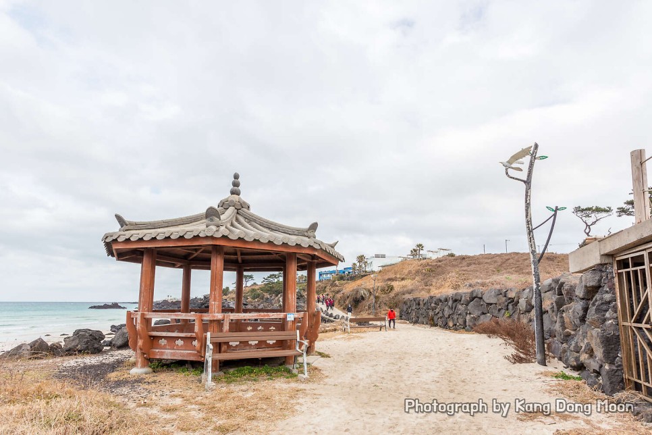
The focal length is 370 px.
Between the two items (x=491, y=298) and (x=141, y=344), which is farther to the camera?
(x=491, y=298)

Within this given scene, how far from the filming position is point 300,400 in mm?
6480

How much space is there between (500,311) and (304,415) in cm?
1378

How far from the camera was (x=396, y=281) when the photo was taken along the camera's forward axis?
1630 inches

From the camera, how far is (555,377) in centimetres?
804

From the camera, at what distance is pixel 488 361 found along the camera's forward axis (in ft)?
34.4

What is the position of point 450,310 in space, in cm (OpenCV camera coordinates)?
(717, 534, 2158)

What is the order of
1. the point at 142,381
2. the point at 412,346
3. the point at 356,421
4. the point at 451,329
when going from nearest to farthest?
the point at 356,421, the point at 142,381, the point at 412,346, the point at 451,329

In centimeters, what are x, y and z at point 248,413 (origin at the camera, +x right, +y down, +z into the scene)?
(-118, 296, 566)

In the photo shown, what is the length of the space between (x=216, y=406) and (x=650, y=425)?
6143 mm

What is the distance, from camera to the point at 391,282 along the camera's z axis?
40.8m

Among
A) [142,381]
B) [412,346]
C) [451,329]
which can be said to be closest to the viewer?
[142,381]

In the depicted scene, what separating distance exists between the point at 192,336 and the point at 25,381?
2.93 m

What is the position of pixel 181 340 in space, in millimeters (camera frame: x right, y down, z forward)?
(-3276, 2801, 8523)

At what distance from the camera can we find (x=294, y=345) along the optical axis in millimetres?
9008

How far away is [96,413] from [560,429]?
20.1ft

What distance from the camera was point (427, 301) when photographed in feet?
84.7

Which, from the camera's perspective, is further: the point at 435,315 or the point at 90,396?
the point at 435,315

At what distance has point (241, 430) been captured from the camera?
5.05 meters

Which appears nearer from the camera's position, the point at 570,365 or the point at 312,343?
the point at 570,365

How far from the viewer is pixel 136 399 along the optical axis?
21.0ft

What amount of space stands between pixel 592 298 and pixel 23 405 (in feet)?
30.8

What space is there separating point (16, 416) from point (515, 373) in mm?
9349
